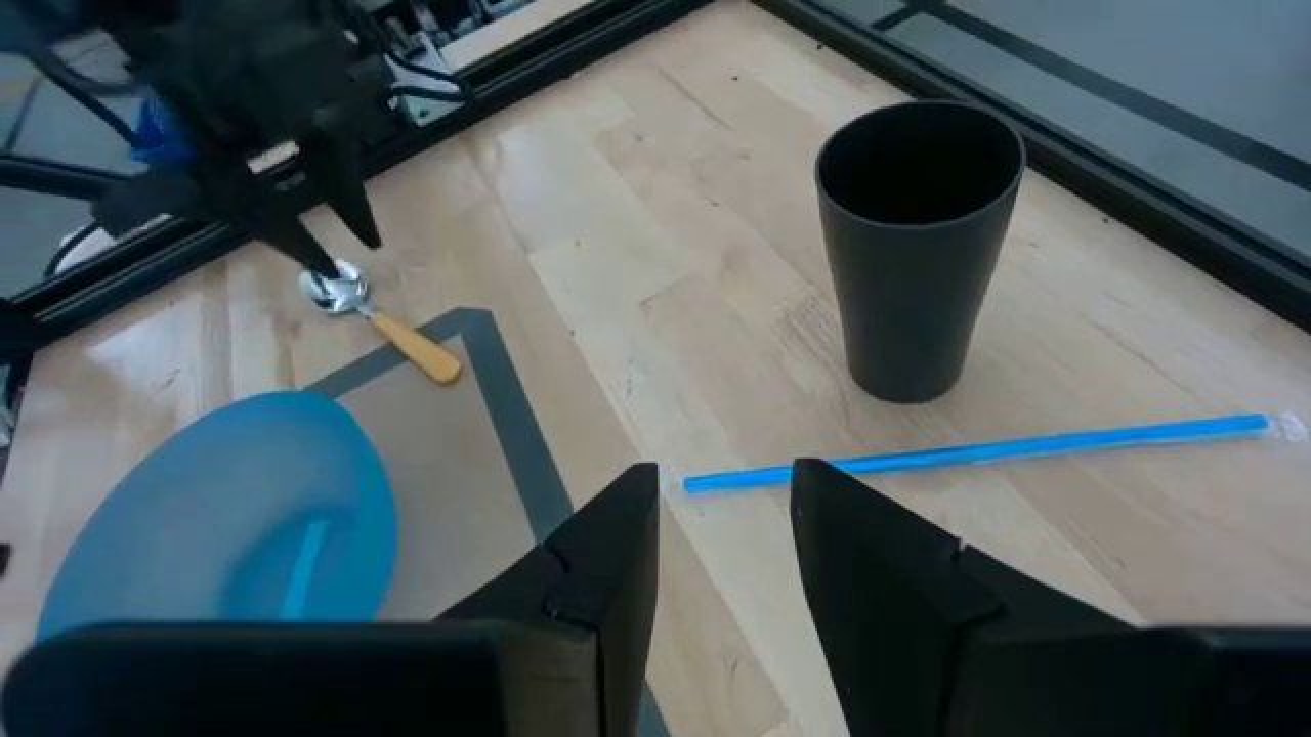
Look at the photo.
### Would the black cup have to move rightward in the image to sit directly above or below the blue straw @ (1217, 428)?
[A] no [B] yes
[B] yes

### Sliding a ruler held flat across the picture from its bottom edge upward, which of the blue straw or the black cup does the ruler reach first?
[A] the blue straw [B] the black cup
[A] the blue straw

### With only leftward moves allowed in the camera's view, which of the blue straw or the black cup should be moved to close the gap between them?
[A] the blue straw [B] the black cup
[A] the blue straw

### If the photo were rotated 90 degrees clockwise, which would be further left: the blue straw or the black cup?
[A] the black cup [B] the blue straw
[B] the blue straw

